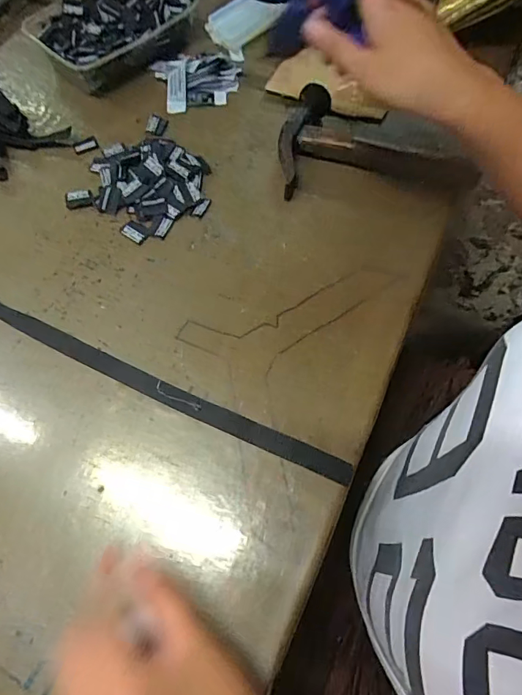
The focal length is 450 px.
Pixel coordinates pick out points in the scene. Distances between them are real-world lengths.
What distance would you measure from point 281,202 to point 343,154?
7.7 cm

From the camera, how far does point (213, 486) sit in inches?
12.28

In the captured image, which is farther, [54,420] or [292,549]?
[54,420]

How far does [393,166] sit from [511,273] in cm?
39.8

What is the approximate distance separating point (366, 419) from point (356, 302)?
10.3 centimetres

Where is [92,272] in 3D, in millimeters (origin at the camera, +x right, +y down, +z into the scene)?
(-150, -65, 394)

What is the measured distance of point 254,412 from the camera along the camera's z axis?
33.6 cm

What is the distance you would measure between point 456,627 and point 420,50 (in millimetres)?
344

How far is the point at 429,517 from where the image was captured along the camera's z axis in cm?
23.4

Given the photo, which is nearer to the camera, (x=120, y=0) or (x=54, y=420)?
(x=54, y=420)

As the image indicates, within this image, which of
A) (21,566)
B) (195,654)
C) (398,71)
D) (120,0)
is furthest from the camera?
(120,0)

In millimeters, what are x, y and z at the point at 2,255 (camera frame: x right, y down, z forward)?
(-235, -82, 399)

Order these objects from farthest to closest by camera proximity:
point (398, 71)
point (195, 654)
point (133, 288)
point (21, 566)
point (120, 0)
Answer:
point (120, 0) > point (133, 288) > point (398, 71) > point (21, 566) > point (195, 654)

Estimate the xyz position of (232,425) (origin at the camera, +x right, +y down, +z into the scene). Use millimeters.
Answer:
(-22, 59, 332)

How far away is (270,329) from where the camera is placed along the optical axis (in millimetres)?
372

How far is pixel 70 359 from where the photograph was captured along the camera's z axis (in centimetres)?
35.4

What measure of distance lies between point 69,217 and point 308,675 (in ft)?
1.498

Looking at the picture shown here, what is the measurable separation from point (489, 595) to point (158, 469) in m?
0.217

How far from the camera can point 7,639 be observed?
26.7 cm

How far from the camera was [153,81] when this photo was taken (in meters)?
0.511

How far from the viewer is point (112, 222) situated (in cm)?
41.8

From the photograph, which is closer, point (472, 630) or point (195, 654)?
point (472, 630)

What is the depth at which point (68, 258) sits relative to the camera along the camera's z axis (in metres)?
0.401
